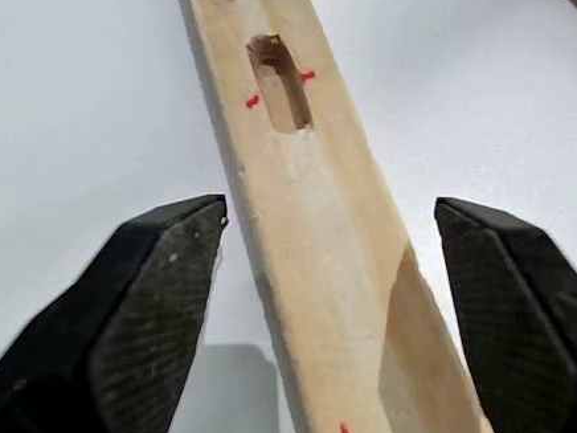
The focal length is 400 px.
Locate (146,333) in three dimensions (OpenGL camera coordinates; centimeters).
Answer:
(-2.2, -1.8, -6.7)

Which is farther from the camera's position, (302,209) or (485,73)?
(485,73)

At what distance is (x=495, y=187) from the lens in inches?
4.73

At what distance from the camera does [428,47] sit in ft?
0.442

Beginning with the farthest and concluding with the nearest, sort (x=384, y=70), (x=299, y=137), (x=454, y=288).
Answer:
1. (x=384, y=70)
2. (x=299, y=137)
3. (x=454, y=288)

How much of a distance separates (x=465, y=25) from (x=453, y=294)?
0.103m

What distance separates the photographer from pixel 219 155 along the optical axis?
0.433 feet

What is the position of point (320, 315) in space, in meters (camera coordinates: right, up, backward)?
(0.008, -0.023, -0.094)

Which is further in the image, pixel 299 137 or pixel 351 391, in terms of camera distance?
pixel 299 137

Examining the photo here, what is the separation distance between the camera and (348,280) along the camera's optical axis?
0.096 m

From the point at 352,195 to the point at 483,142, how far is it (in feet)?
0.179

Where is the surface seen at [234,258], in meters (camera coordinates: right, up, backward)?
(-0.016, -0.013, -0.124)

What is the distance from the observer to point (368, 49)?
0.451 feet

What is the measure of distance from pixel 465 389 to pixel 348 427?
27 millimetres

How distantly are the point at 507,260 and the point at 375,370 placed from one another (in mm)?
41

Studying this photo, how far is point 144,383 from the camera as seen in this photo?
0.067 m

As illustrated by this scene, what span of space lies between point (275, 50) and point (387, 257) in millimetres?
71

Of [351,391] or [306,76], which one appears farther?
[306,76]

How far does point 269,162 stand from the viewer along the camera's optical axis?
4.27 inches

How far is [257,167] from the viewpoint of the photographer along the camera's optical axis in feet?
0.356

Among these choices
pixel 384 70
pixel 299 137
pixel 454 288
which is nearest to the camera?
pixel 454 288

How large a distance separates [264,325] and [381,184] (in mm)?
52

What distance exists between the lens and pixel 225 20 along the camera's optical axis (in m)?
0.124
